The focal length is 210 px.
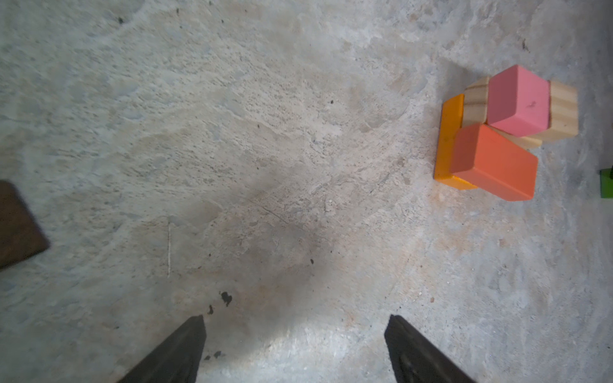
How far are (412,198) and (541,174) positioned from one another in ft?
0.525

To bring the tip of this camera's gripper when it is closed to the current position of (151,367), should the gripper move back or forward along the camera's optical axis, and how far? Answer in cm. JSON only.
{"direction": "back", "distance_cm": 3.0}

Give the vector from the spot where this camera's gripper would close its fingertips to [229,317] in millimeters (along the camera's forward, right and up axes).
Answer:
(16, -33, -3)

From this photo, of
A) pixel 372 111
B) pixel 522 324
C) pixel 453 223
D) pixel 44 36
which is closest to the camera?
pixel 44 36

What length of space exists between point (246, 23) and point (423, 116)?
0.131 m

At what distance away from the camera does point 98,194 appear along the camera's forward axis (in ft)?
0.311

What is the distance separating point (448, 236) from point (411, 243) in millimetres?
36

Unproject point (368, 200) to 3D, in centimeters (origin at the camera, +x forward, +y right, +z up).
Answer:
(14.0, 4.7, 0.2)

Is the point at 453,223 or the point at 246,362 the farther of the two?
the point at 453,223

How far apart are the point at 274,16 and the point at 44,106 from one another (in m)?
0.117

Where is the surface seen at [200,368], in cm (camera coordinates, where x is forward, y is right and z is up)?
(10.5, -4.7, -7.6)

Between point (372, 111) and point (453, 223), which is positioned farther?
point (453, 223)

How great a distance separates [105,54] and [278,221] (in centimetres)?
10.8

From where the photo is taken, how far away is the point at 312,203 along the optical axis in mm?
127

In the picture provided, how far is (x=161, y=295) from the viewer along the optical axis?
101 millimetres

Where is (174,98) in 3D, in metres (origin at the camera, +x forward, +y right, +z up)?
(0.106, -0.060, 0.049)

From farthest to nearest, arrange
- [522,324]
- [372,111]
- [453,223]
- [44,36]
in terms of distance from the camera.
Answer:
1. [522,324]
2. [453,223]
3. [372,111]
4. [44,36]

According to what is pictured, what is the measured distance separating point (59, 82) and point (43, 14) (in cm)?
2.7

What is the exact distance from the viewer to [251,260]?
4.52 inches

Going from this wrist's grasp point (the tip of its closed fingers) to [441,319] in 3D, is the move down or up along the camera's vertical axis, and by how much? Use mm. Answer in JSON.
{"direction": "down", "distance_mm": 28}

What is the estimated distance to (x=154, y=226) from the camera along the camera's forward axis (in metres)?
0.101

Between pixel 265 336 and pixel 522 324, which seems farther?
pixel 522 324

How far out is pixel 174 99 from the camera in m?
0.106

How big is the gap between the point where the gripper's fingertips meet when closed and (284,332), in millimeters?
30

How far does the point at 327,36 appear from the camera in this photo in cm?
13.4

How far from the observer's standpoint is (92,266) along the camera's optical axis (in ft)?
0.306

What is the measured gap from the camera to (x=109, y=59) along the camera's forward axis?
0.098 m
